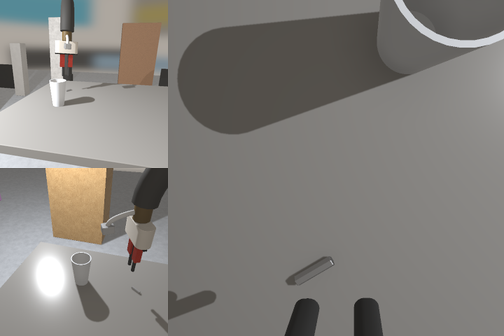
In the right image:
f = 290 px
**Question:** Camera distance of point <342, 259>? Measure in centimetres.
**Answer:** 24.8 cm.

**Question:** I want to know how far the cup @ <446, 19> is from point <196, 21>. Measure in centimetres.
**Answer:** 18.5 cm.

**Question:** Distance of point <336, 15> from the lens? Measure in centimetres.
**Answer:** 22.5 cm.

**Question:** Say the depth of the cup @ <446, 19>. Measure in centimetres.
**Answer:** 20.3 cm.

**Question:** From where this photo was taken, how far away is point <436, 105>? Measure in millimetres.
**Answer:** 232 mm.

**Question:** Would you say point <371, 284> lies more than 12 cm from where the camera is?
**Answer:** Yes.

